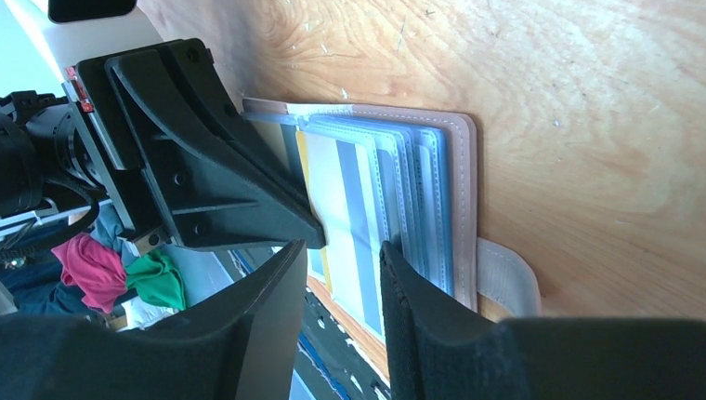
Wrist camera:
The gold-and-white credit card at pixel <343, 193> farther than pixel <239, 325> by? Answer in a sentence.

The distance from the camera to the gold-and-white credit card at pixel <343, 193> exceeds that to pixel <239, 325> by 3.6 inches.

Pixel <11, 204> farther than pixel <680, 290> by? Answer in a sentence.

The distance from the camera to pixel <11, 204> exceeds that to pixel <680, 290> by 5.0 inches.

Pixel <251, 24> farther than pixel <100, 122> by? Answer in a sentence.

The distance from the camera to pixel <251, 24> exceeds that to pixel <100, 122> by 1.3 inches.

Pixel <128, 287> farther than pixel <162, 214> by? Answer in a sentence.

The distance from the camera to pixel <128, 287> exceeds that to pixel <162, 214> by 24.8 inches.

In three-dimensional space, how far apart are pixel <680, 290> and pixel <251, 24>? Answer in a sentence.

The actual distance between pixel <680, 290> and pixel <251, 24> is close to 8.3 inches.

